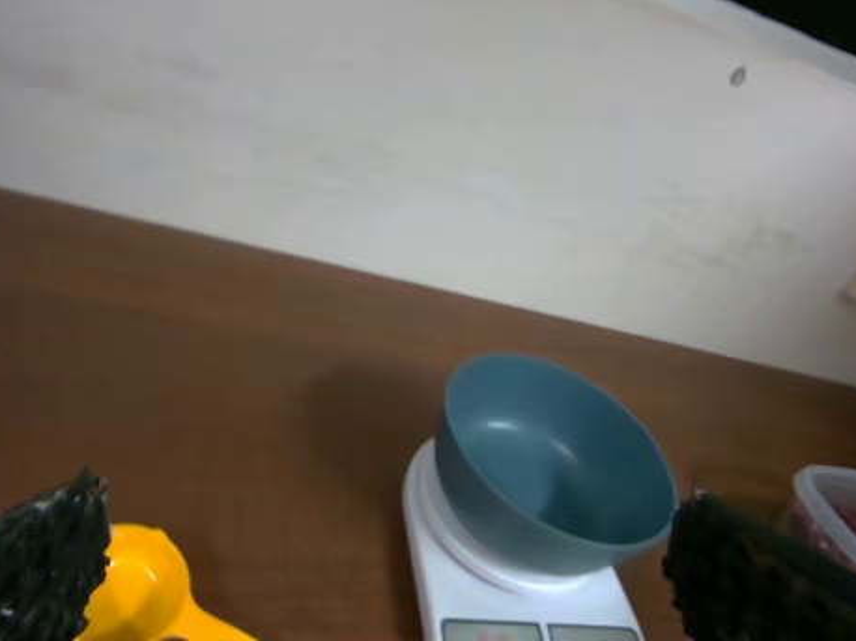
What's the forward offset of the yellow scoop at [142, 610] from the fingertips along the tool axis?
0.146 m
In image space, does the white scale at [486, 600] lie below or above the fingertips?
below
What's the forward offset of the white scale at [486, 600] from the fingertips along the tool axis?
0.188 m
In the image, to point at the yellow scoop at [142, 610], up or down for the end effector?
down
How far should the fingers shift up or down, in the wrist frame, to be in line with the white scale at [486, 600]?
down 0.261 m
